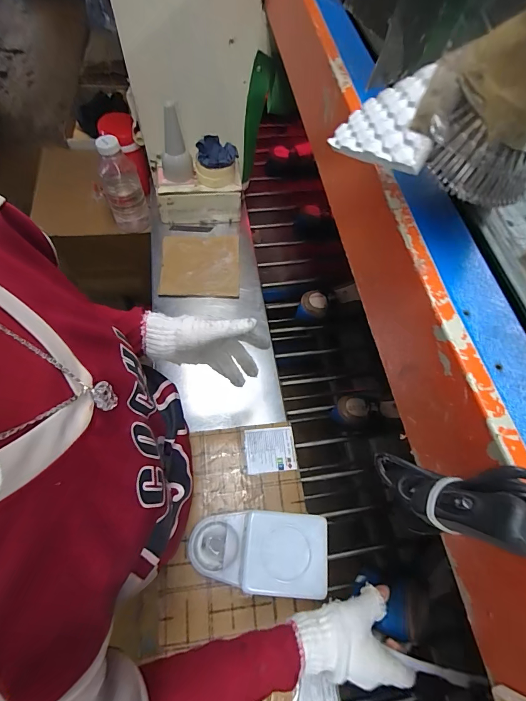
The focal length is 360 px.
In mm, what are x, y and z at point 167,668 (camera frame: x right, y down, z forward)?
(-94, 314, 353)

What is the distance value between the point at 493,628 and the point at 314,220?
87.0 cm

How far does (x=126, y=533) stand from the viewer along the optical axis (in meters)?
0.255

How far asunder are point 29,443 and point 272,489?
471mm

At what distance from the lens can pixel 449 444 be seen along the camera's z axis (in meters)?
0.223

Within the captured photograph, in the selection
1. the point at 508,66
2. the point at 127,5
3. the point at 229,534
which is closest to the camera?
the point at 508,66

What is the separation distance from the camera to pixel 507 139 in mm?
184

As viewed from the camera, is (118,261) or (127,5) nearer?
(127,5)

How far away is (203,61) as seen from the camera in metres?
0.673

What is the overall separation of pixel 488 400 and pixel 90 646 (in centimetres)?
26.1

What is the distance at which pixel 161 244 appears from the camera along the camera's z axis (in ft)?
2.733

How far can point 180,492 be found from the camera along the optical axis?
456 millimetres

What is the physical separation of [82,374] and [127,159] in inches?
31.59

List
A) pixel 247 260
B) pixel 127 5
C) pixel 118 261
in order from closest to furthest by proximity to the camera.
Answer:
pixel 127 5
pixel 247 260
pixel 118 261

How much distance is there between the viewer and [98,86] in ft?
3.899

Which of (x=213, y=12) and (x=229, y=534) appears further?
(x=213, y=12)

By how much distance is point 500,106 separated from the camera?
0.576ft

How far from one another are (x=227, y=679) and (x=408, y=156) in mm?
470

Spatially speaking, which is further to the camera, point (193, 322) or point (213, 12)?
point (213, 12)

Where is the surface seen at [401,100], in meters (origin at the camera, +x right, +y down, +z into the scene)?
(0.079, -0.143, 0.204)

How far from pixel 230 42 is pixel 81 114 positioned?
0.697 meters

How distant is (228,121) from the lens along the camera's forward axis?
0.760 m

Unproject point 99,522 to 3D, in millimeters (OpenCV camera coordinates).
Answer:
(-104, 110, 227)
